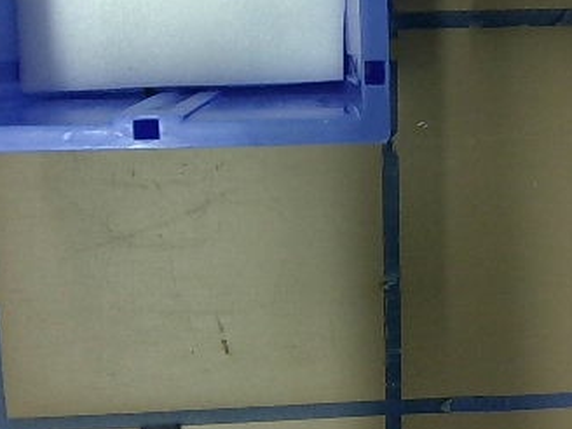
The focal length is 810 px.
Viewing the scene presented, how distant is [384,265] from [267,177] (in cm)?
8.9

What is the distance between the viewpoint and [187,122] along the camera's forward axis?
0.339 meters

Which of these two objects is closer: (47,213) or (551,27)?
(551,27)

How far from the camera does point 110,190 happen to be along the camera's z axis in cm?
48.8

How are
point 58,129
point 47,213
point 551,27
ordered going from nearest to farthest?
1. point 58,129
2. point 551,27
3. point 47,213

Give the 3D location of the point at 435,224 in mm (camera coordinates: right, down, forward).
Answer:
(90, 6, 484)

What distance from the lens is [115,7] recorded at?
0.431 meters

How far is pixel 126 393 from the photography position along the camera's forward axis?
51.5 cm

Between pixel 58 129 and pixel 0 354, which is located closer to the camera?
pixel 58 129

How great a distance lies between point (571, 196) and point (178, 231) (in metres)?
0.237

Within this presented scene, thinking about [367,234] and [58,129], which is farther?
[367,234]

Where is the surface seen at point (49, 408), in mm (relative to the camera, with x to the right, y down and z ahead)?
(-143, 118, 519)

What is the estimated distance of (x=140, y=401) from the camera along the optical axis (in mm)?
516

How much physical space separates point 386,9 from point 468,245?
203 mm

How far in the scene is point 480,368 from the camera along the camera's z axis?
19.78 inches

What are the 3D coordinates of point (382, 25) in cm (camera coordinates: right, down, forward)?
(4.0, -7.8, 32.6)

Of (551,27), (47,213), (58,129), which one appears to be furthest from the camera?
(47,213)

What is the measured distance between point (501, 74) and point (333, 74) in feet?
0.343

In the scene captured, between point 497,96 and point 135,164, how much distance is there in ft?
0.714

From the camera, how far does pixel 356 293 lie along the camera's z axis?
49.5 centimetres

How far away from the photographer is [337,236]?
48.8cm

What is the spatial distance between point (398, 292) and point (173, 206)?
5.70 inches

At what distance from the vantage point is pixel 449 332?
0.498 meters
